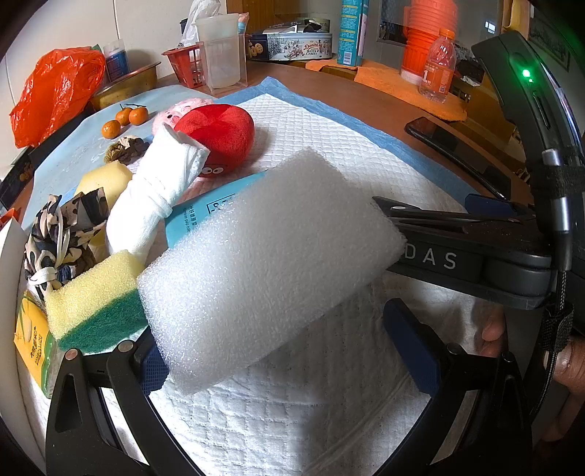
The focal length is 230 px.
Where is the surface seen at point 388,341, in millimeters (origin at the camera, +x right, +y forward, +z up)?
(52, 103, -54)

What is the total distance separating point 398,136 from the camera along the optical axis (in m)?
0.227

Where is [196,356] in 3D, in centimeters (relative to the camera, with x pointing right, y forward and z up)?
(-3.3, 6.8, -4.2)

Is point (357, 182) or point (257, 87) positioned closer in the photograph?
point (357, 182)

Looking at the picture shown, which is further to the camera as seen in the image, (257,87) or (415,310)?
(257,87)

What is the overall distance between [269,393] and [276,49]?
2.199ft

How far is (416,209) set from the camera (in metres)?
0.093

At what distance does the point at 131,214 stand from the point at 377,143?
8.86 inches

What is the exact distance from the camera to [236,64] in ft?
0.973

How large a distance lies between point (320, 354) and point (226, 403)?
5.3cm

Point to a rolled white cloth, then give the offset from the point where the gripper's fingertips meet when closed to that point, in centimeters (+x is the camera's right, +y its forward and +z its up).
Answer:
[153, 197], offset (-6.7, -3.5, 5.5)

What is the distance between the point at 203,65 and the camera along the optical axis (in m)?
0.287

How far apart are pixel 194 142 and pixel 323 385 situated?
138 millimetres

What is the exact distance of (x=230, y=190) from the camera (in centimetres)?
12.4

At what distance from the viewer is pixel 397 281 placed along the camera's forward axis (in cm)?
12.3

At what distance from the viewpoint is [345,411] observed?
0.271ft

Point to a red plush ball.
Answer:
[219,131]

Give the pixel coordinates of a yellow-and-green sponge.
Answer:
[91,307]

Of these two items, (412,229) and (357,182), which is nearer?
(412,229)

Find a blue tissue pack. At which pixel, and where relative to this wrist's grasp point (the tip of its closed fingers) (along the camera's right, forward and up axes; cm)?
(208, 208), offset (-4.4, -1.5, 5.1)

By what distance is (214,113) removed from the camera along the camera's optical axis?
0.491ft
